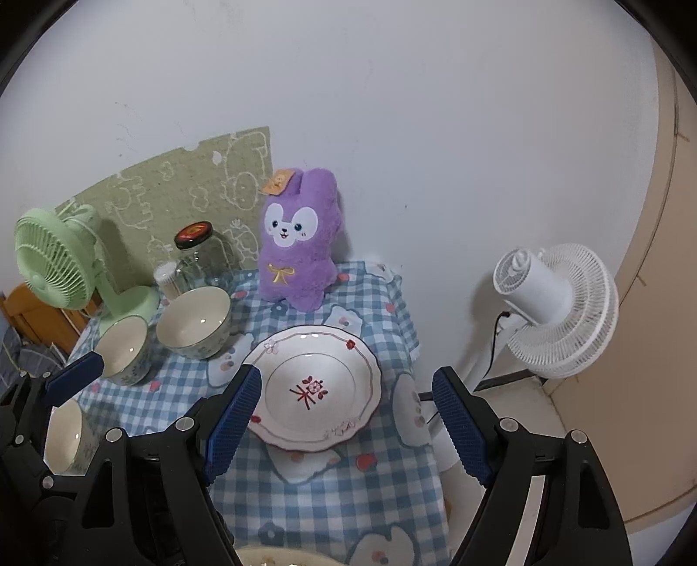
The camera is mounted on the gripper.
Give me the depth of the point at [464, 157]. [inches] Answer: 15.9
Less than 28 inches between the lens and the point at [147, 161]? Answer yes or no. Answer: Yes
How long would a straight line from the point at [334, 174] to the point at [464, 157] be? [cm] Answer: 24.0
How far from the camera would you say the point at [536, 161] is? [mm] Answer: 399
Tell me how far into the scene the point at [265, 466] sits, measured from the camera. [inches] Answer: 9.9
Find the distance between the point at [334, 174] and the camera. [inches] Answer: 16.5
